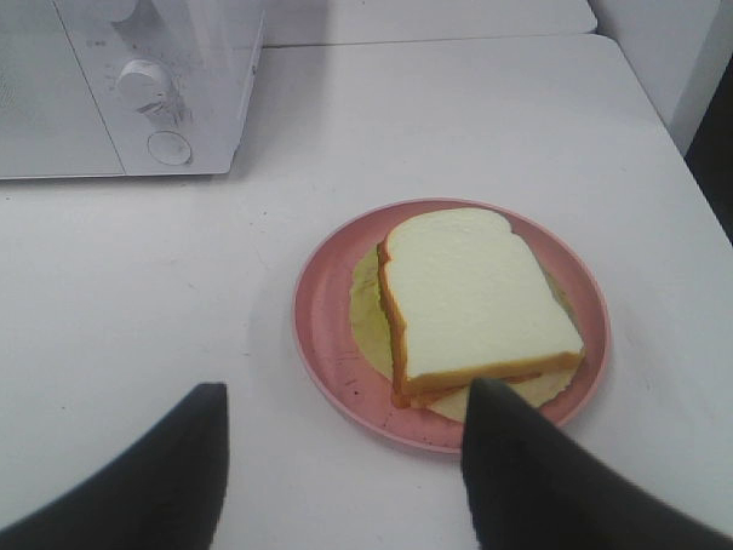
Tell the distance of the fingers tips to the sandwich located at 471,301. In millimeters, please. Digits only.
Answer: 273
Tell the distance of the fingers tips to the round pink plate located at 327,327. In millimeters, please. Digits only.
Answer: 310
